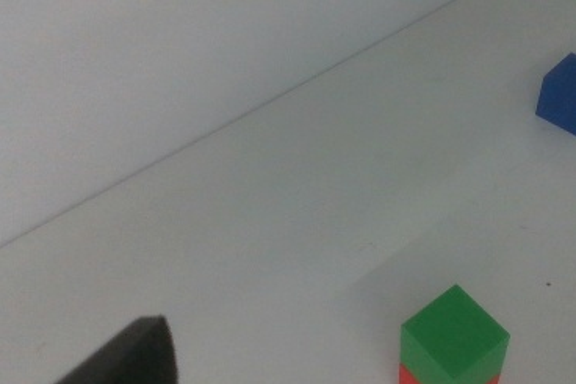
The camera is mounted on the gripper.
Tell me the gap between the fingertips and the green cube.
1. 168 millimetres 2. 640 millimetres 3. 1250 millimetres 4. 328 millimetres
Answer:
4
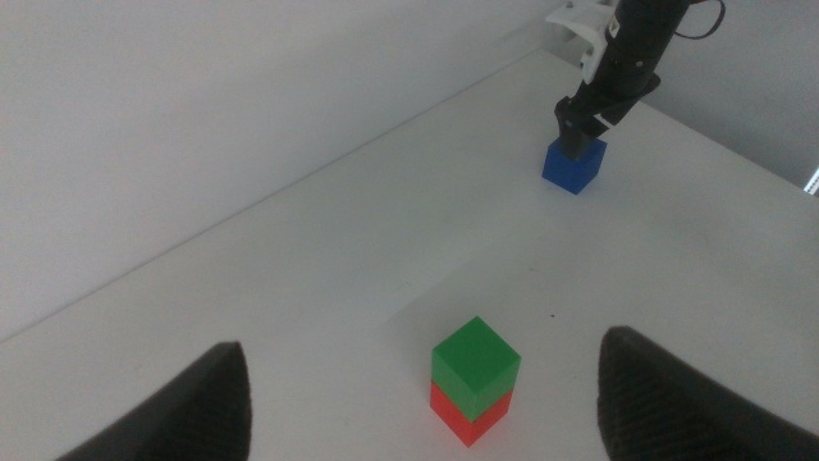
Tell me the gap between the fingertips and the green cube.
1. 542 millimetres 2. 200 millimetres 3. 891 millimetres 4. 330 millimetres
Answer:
4
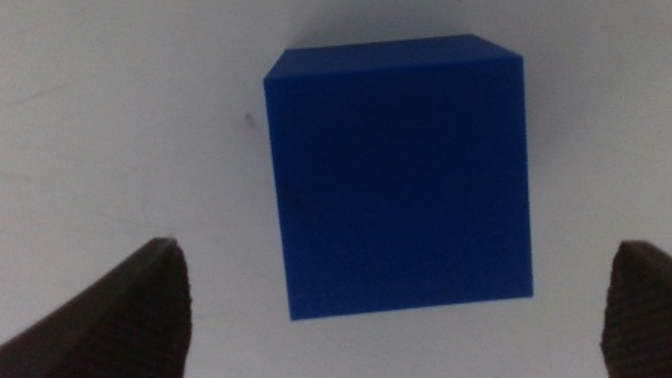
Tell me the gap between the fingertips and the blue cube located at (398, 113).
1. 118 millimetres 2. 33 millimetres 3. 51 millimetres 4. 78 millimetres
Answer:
2
